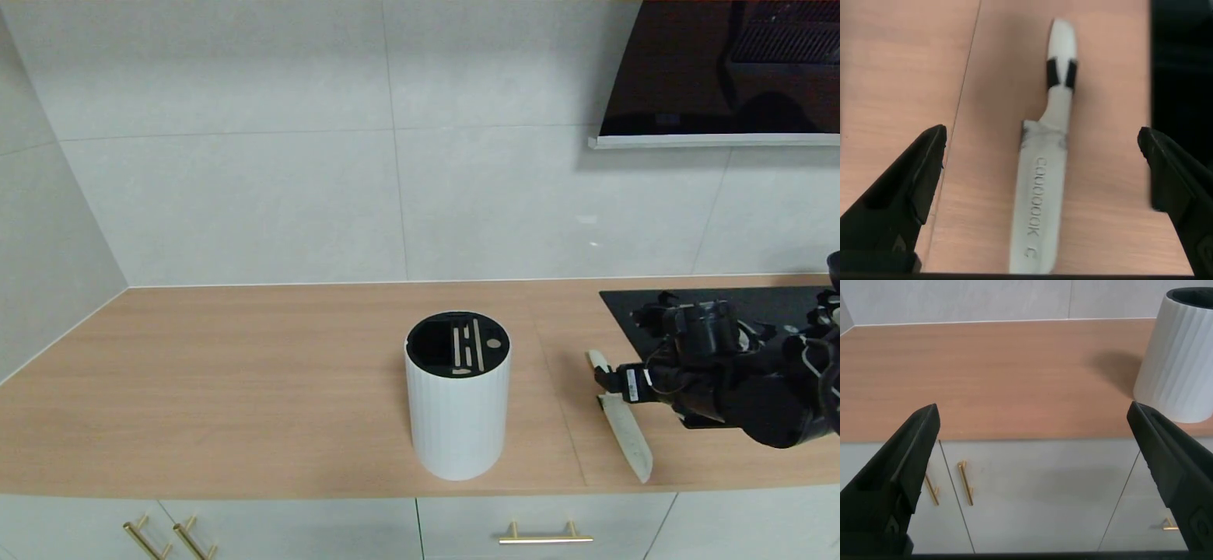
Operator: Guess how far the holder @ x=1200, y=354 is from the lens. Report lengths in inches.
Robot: 15.6 inches
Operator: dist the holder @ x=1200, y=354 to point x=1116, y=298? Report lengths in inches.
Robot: 23.4 inches
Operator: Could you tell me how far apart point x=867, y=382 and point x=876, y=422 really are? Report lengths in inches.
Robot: 7.1 inches
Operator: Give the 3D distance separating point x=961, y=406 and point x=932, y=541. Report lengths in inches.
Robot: 23.3 inches
